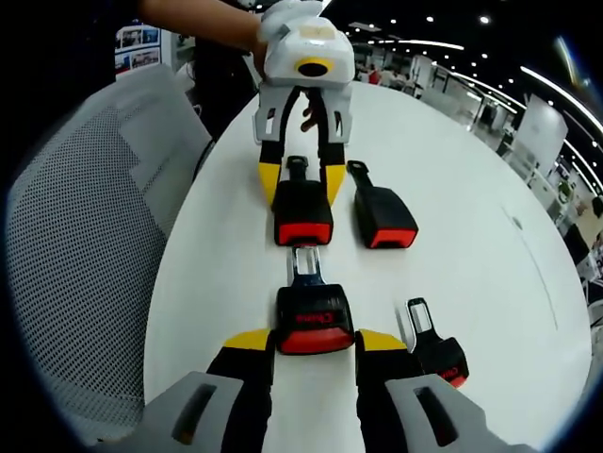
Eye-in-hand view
1. Of the point at 442,182 and the point at 382,273, which sits deeper in the scene?
That's the point at 442,182.
2. Of the point at 448,151 and the point at 299,276, which sits deeper in the scene?
That's the point at 448,151.
3. Of the point at 454,132 and the point at 336,90, which sits deeper in the scene?
That's the point at 454,132.
4. Using depth, how far is the point at 448,151 from the point at 442,182?
I get 0.229 meters.
5. How far is the point at 279,212 from where the picture was taken?
Approximately 0.173 meters.
6. Calculate the distance from the point at 336,90 to the point at 382,273.
Just about 0.191 meters.
7. How far would I have to move to get from the point at 454,132 to the point at 299,276 in a straight line?
Looks like 0.904 meters.
